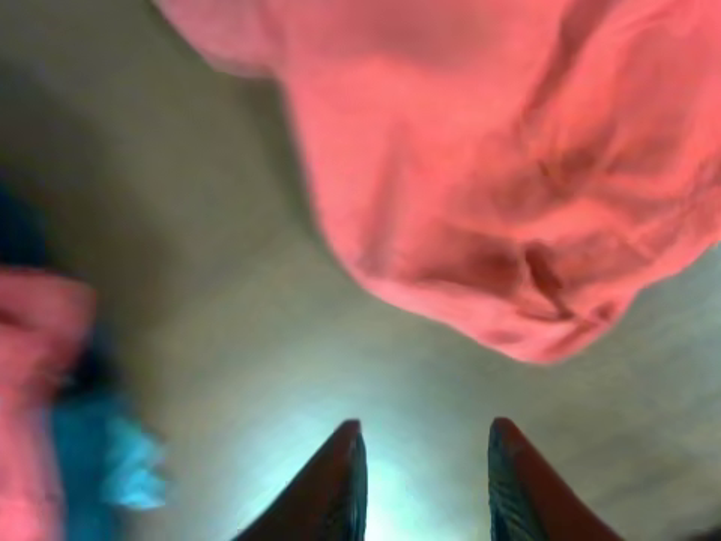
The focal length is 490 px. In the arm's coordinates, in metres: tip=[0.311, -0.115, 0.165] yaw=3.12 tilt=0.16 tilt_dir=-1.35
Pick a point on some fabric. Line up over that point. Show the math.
Fabric: pixel (547, 142)
Where the gripper would land: (442, 235)
Error right in the image ≈ 0.053 m
Error up in the image ≈ 0.050 m
Image right, in the arm's axes = (cos(yaw), sin(yaw)) = (cos(3.12), sin(3.12)) = (-1.000, 0.022)
Image up, in the arm's axes = (-sin(yaw), cos(yaw)) = (-0.022, -1.000)
Move = error right × image right + error up × image up = 0.053 × (-1.000, 0.022) + 0.050 × (-0.022, -1.000) = (-0.054, -0.049) m
Target = tip + move = (0.311, -0.115) + (-0.054, -0.049) = (0.257, -0.164) m
Distance to move = √((-0.054)² + (-0.049)²) = 0.073 m
Lined up already (within 0.02 m)? 0.073 ≥ 0.02, so no
